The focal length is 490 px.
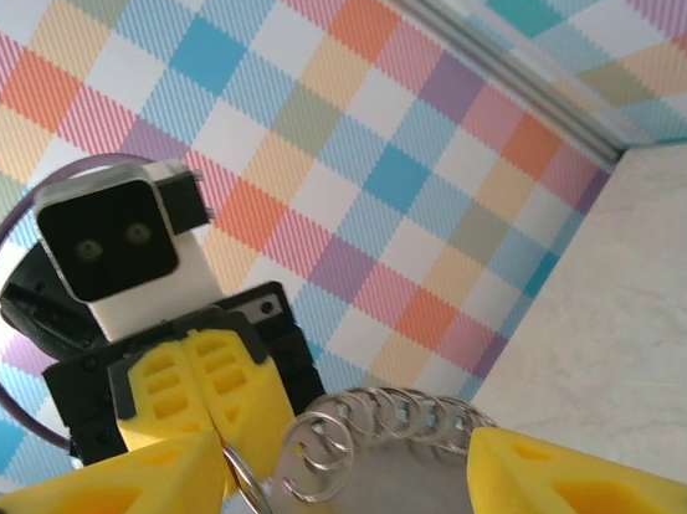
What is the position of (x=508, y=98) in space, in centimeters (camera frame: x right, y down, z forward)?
(27.9, -26.7, 83.1)

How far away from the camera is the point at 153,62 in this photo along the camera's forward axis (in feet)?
2.38

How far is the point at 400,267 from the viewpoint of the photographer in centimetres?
83.3

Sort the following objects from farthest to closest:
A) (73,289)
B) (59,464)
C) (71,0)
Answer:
1. (59,464)
2. (71,0)
3. (73,289)

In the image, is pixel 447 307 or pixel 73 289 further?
pixel 447 307

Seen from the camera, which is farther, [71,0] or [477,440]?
[71,0]

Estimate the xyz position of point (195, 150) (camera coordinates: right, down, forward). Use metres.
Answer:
(-0.228, -0.163, 0.751)

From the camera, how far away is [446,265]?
84.8cm

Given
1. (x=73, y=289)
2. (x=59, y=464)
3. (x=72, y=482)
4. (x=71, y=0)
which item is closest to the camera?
(x=72, y=482)

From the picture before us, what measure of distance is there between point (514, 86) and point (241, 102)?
0.45 metres

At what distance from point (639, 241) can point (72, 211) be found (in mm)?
718

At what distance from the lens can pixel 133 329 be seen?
7.99 inches

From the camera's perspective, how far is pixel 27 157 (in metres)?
0.71

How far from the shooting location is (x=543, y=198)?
867 millimetres

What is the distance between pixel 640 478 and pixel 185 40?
0.80m

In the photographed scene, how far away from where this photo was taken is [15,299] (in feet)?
0.77

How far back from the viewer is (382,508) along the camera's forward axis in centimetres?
12.5

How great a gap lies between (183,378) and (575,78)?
0.79 meters

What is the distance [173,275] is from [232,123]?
1.970 feet

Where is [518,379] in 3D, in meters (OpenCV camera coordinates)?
(0.267, 0.187, 0.742)

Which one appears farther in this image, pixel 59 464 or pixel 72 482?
pixel 59 464

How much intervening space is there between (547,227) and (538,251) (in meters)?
0.04

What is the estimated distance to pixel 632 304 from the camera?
0.63 meters
